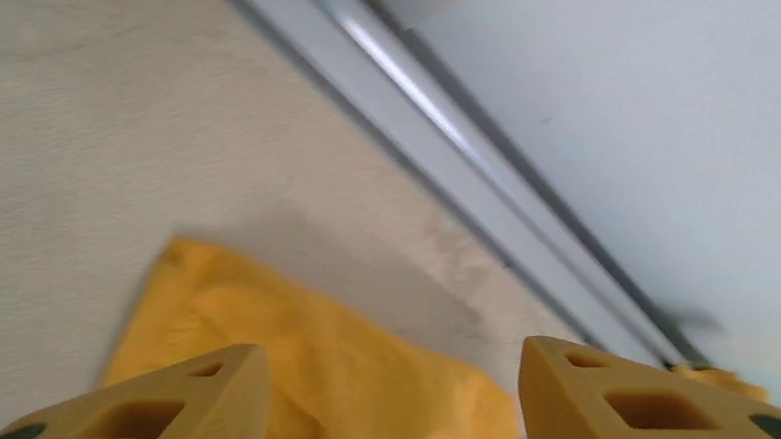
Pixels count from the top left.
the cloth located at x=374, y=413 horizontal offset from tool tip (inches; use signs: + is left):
+0.2
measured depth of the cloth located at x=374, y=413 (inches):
7.1
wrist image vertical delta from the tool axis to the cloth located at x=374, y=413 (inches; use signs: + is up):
-3.3
